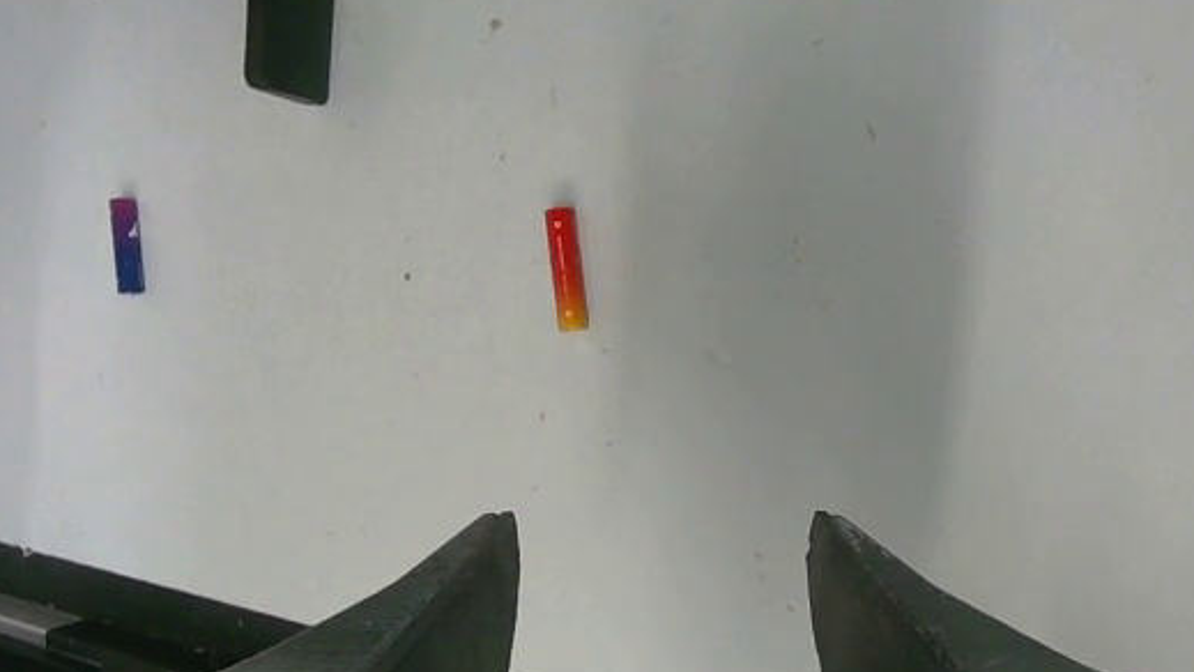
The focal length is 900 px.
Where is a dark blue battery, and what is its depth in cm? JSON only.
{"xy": [123, 208], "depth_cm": 40.3}
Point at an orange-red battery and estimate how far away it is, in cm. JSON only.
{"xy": [562, 238], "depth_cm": 31.6}
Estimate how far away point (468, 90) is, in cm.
33.3
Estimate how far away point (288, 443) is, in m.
0.388
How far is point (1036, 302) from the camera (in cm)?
26.5
